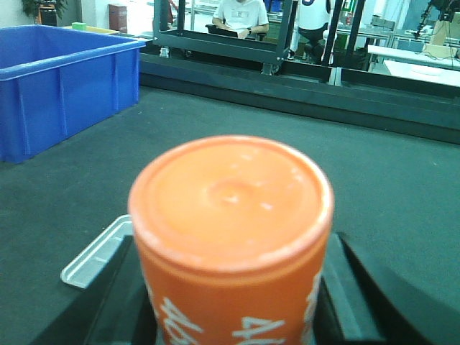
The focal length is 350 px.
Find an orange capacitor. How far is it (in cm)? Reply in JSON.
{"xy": [231, 211], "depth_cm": 7.5}
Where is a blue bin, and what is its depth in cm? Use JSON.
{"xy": [67, 78], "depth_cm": 71.4}
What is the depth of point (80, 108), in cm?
77.8
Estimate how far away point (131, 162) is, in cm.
69.6
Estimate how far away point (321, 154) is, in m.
0.81
